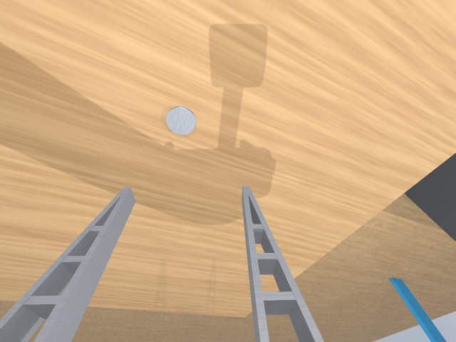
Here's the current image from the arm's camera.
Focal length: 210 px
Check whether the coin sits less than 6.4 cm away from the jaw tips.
No.

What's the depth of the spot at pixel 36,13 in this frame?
~13.0 cm.

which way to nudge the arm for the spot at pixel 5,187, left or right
Left.

